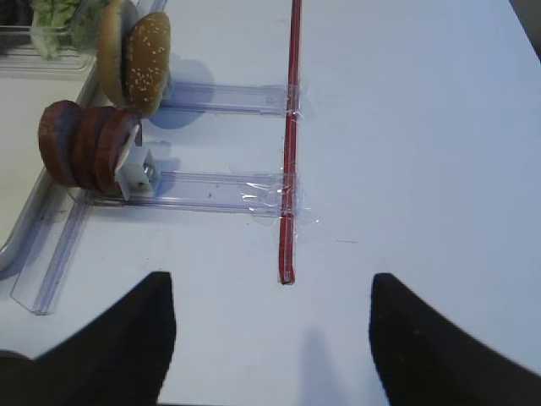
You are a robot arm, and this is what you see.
distance the long red strip at (292, 127) and the spot at pixel (19, 215)
Give it in cm. Round it.
23 centimetres.
distance the spot at pixel (507, 250) and the spot at pixel (358, 92)
Give it in cm. Round it.
20 centimetres.
distance the spot at pixel (134, 90) and the spot at pixel (256, 101)
Give it in cm. Round it.
12 centimetres.
distance the spot at pixel (243, 273) and the spot at pixel (489, 353)
Give it in cm. Round it.
24 centimetres.
Which one is deeper in the image, the long red strip at (292, 127) or the spot at pixel (243, 273)?
The long red strip at (292, 127).
Pick the farther one: the spot at pixel (358, 92) or the spot at pixel (19, 215).
The spot at pixel (358, 92).
Please tell me the depth of the spot at pixel (489, 353) as seen from the camera. Give it in cm. Round it.
8 centimetres.
Range to the spot at pixel (507, 250)? Give it in cm. Round it.
32 centimetres.
